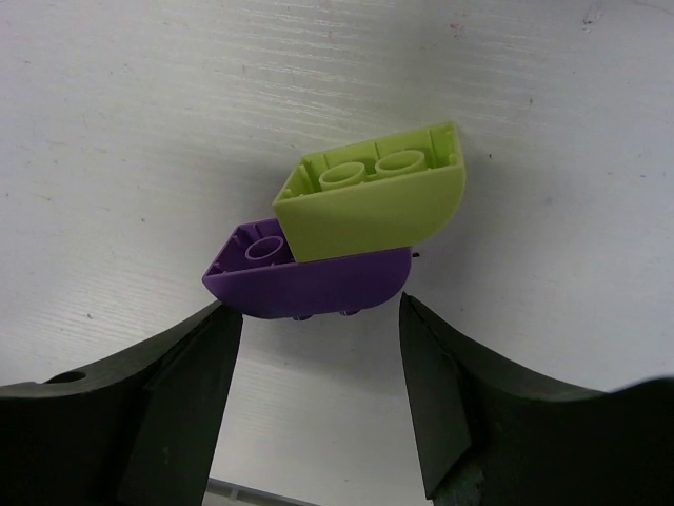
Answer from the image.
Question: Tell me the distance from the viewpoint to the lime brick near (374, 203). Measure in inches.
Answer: 3.8 in.

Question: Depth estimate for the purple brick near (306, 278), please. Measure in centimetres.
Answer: 11.5 cm.

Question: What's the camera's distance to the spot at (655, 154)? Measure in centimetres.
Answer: 11.1 cm.

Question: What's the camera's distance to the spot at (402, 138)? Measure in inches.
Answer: 4.6 in.

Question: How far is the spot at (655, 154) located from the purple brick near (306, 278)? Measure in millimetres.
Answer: 101 mm.

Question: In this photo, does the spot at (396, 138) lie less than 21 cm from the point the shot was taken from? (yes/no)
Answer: Yes.

